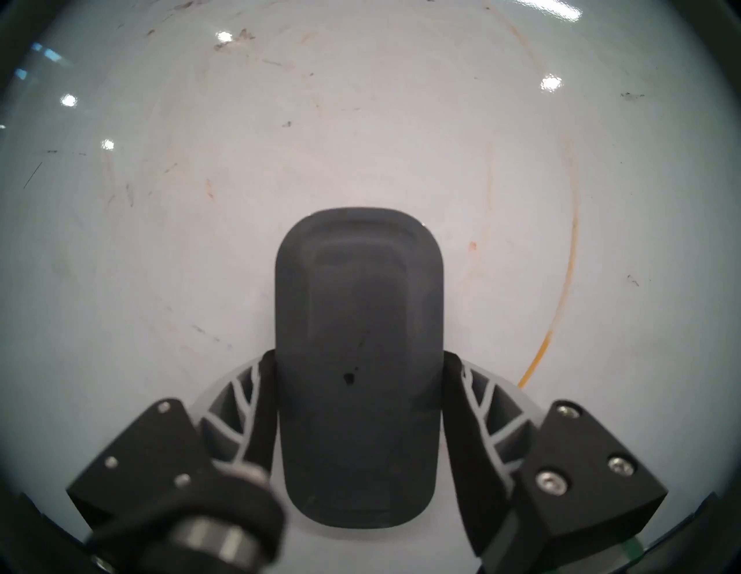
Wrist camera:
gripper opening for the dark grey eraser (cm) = 5.8
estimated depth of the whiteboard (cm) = 11.9
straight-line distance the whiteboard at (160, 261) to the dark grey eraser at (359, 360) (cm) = 10.2
